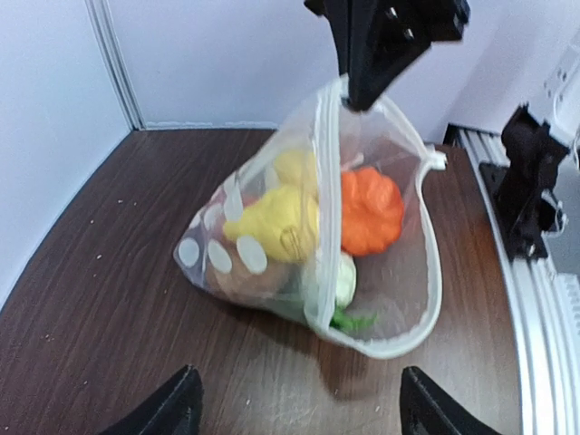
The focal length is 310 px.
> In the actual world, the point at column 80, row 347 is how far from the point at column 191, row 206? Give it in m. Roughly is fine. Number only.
0.25
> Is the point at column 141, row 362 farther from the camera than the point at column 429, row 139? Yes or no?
No
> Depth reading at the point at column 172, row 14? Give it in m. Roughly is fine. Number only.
0.45
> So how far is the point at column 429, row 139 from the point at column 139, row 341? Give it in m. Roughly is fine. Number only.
0.60
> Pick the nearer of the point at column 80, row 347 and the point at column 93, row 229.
point at column 80, row 347
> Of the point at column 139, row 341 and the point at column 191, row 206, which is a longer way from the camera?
point at column 191, row 206
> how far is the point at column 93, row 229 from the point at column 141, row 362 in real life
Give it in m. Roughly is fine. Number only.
0.25
